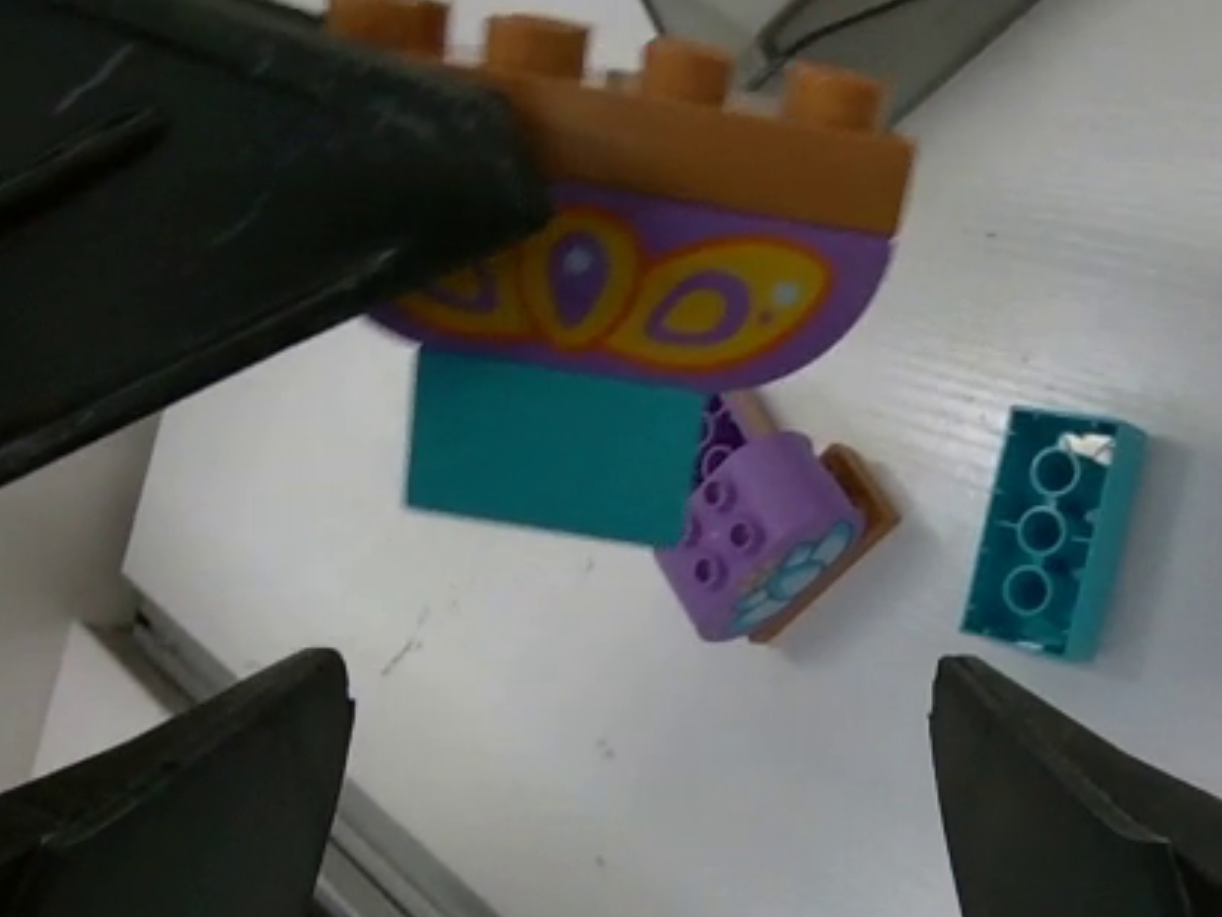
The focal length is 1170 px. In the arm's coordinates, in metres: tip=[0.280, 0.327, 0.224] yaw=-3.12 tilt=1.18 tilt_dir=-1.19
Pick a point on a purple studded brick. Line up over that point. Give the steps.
Purple studded brick: pixel (767, 498)
Where the gripper would land: (1174, 711)
Error right in the picture ≈ -0.092 m
Error up in the picture ≈ 0.061 m
Picture right, in the arm's axes = (cos(yaw), sin(yaw)) = (cos(-3.12), sin(-3.12)) = (-1.000, -0.022)
Picture up, in the arm's axes = (-sin(yaw), cos(yaw)) = (0.022, -1.000)
Move = error right × picture right + error up × picture up = -0.092 × (-1.000, -0.022) + 0.061 × (0.022, -1.000) = (0.093, -0.059) m
Target = tip + move = (0.280, 0.327) + (0.093, -0.059) = (0.373, 0.268) m
Distance to move = √(0.093² + (-0.059)²) = 0.110 m
Lined up before the move (within 0.02 m)? 0.110 ≥ 0.02, so no
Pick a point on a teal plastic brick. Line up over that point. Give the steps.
Teal plastic brick: pixel (1072, 465)
Where the gripper would land: (1174, 711)
Error right in the picture ≈ -0.018 m
Error up in the picture ≈ 0.065 m
Picture right, in the arm's axes = (cos(yaw), sin(yaw)) = (cos(-3.12), sin(-3.12)) = (-1.000, -0.022)
Picture up, in the arm's axes = (-sin(yaw), cos(yaw)) = (0.022, -1.000)
Move = error right × picture right + error up × picture up = -0.018 × (-1.000, -0.022) + 0.065 × (0.022, -1.000) = (0.019, -0.065) m
Target = tip + move = (0.280, 0.327) + (0.019, -0.065) = (0.299, 0.262) m
Distance to move = √(0.019² + (-0.065)²) = 0.068 m
Lined up before the move (within 0.02 m)? 0.068 ≥ 0.02, so no
